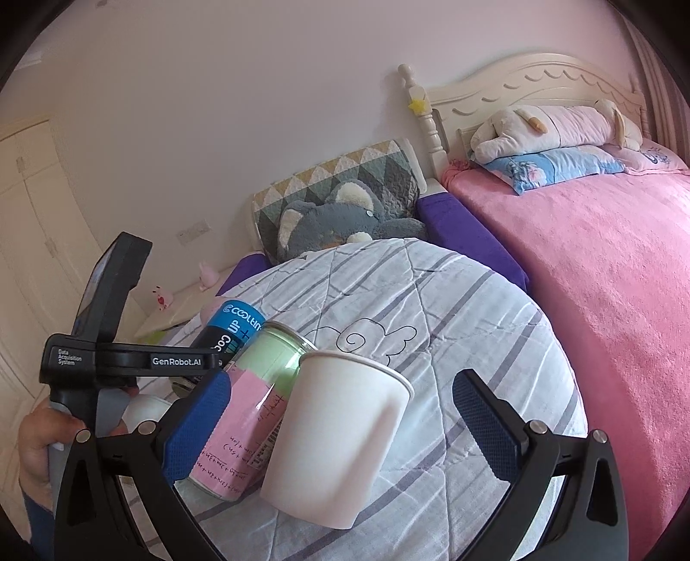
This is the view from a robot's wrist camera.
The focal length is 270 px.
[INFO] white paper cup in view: Yep.
